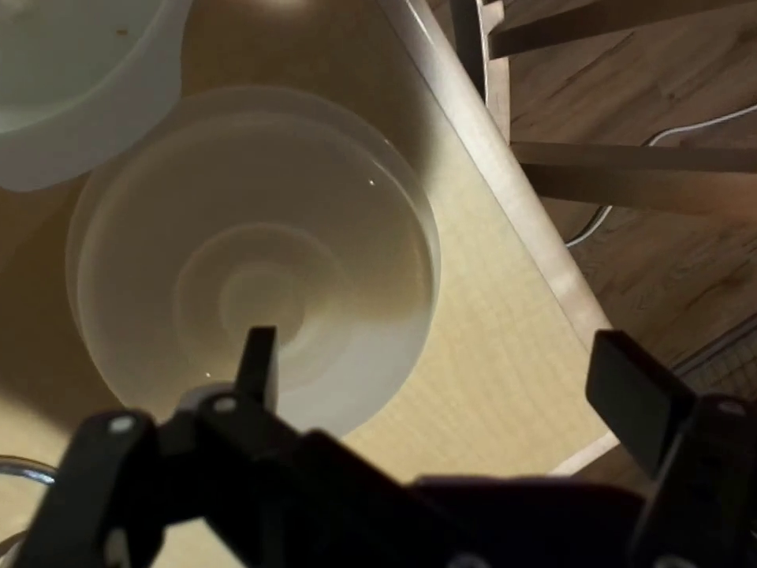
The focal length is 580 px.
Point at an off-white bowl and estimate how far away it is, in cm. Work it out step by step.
Location: (252, 223)
Edge pixels: (70, 239), (438, 273)
Apparent size = sqrt((438 - 70)**2 + (273 - 239)**2) = 370 px
Real size ~ 19.0 cm
Depth = focal length * real size / apparent size = 580 * 19.0 / 370 = 29.8 cm
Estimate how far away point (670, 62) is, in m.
1.140
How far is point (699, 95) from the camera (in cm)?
117.1
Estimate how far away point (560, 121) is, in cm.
113.9
